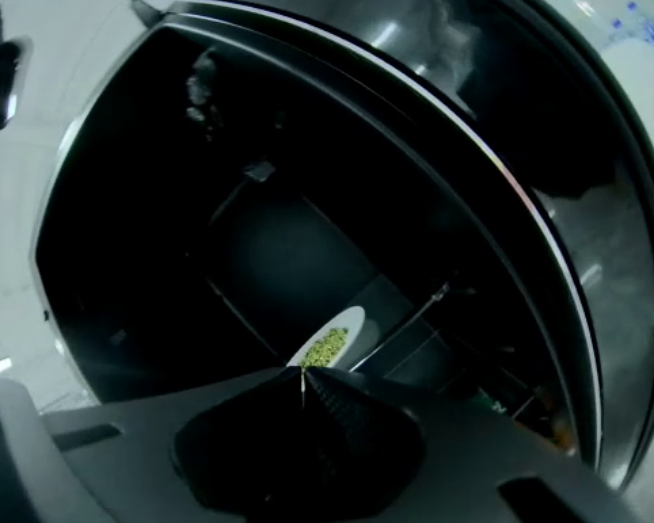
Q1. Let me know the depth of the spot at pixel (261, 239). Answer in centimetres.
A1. 38.3 centimetres.

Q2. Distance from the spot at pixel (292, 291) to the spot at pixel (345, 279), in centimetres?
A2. 10.2 centimetres.

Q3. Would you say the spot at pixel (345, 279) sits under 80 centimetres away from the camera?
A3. Yep.

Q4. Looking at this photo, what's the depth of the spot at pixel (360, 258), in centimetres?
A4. 37.4 centimetres.

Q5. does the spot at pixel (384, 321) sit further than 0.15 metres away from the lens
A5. Yep.

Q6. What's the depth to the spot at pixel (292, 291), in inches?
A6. 15.1 inches.

